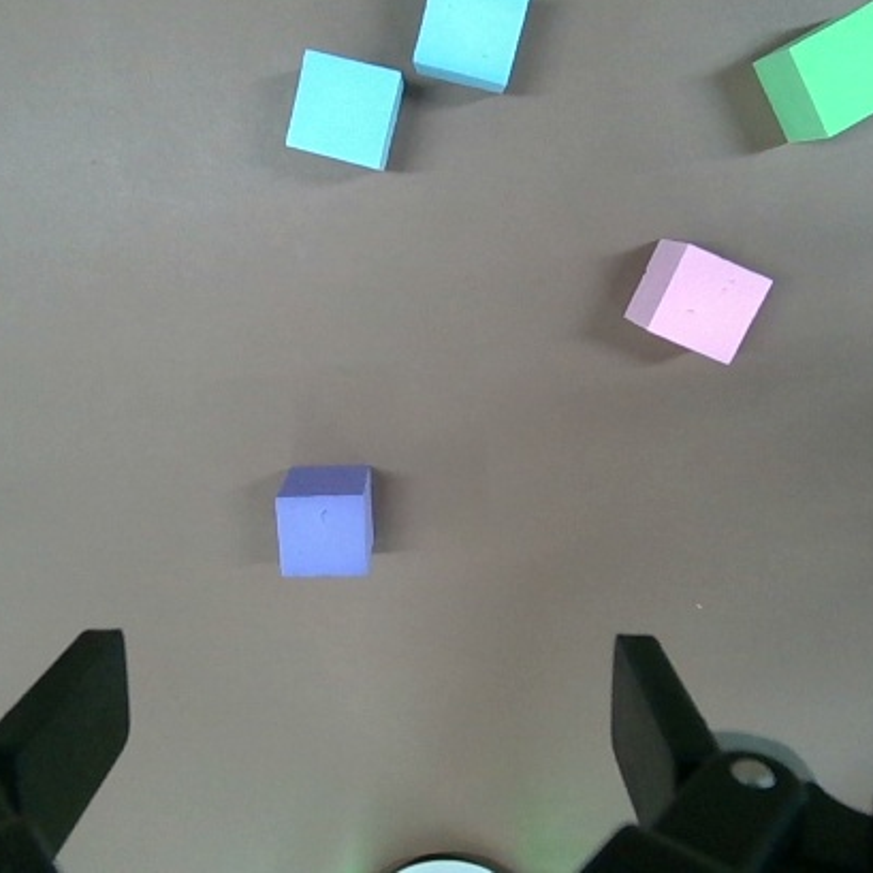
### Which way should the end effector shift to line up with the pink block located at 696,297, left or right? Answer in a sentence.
The side of the gripper that the pink block located at 696,297 is on is the right.

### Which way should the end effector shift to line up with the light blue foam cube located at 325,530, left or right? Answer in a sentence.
The side of the gripper that the light blue foam cube located at 325,530 is on is the left.

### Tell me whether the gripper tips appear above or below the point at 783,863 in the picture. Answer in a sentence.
In the picture, the gripper tips are above the point at 783,863.

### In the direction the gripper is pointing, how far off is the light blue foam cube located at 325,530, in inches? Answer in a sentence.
The approach-axis offset between the TCP and the light blue foam cube located at 325,530 is 16 in.

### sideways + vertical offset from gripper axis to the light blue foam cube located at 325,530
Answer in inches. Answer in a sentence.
To line the gripper up with the light blue foam cube located at 325,530 in its own frame, it should move 2 in to the left and 3 in down.

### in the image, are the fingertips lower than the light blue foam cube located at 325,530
Yes.

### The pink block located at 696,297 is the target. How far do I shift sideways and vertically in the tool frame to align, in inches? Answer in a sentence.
The sideways and vertical offset from the gripper's axis to the pink block located at 696,297 is 7 in to the right and 3 in up.

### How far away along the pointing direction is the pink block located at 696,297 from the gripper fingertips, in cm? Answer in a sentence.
The approach-axis offset between the TCP and the pink block located at 696,297 is 37 cm.

